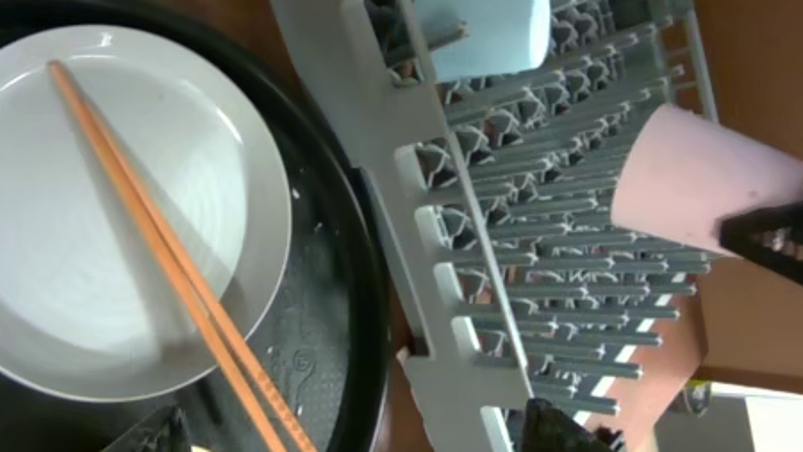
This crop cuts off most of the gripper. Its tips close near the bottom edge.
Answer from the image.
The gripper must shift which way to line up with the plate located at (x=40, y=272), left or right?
Left.
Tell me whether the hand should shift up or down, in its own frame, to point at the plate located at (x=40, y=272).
Down.
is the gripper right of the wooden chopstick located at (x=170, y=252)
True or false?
True.
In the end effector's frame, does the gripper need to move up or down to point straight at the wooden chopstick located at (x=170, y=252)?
Down.
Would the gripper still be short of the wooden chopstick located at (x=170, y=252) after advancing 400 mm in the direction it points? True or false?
False.
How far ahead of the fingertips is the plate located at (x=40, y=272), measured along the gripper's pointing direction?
About 169 mm.
